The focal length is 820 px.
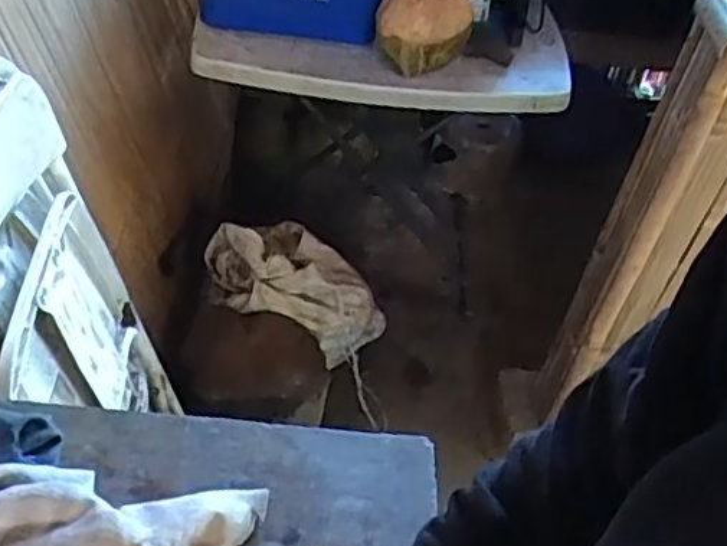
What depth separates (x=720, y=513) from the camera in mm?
230

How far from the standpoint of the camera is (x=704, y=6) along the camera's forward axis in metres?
1.11

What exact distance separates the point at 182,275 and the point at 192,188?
0.39 m

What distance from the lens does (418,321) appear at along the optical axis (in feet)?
6.40

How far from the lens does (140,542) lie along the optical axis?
0.53 m

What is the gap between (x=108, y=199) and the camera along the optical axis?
141.9 centimetres

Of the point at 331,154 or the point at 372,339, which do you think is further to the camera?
the point at 331,154

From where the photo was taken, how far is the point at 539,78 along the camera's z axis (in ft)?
5.18

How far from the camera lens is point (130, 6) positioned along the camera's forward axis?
64.87 inches

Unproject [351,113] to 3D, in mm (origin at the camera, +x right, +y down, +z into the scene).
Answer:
(-28, -385, 1990)

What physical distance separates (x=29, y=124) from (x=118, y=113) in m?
0.57

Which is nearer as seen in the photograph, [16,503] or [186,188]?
[16,503]

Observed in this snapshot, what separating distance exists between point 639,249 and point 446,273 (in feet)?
2.48

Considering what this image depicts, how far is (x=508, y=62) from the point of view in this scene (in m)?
1.73

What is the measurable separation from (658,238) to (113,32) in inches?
40.74

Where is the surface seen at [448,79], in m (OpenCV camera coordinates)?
(0.162, -0.368, 1.586)

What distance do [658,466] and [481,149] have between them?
2113mm

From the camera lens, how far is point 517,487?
1.366 ft

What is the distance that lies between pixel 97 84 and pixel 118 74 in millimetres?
106

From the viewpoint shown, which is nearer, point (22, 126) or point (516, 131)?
point (22, 126)

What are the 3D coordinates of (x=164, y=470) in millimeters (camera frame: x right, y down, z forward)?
(-151, 150, 620)

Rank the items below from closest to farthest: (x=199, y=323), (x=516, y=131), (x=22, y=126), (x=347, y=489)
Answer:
1. (x=347, y=489)
2. (x=22, y=126)
3. (x=199, y=323)
4. (x=516, y=131)

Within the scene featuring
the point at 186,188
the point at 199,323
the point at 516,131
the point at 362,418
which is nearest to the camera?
the point at 199,323
